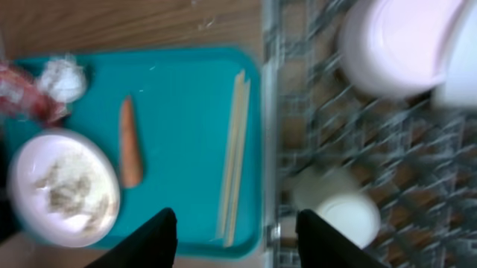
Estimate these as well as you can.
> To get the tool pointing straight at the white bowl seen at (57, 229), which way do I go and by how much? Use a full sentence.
Along its own axes, the gripper should go toward the white bowl seen at (57, 229) by 30.3 cm left and 24.4 cm down.
